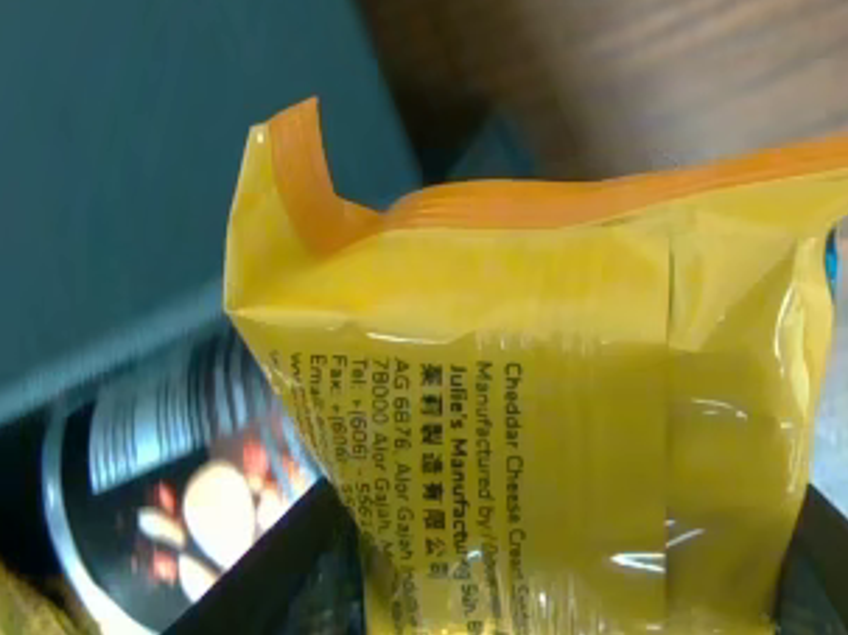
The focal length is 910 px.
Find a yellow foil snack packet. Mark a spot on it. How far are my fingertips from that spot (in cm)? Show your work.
Where the fingertips would meet: pixel (546, 533), depth ≈ 9.5 cm
Yellow foil snack packet: pixel (541, 345), depth ≈ 7.3 cm
Forward = object depth - fingertip depth = 7.3 - 9.5 = -2.2 cm
Right of the fingertips ≈ 0.0 cm
Down from the fingertips ≈ -2.3 cm
Straight-line distance = sqrt(forward^2 + right^2 + down^2) = sqrt((-2.2)^2 + 0.0^2 + (-2.3)^2) = 3.2 cm
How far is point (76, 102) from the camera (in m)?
0.161
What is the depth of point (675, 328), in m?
0.072
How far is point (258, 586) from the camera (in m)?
0.068
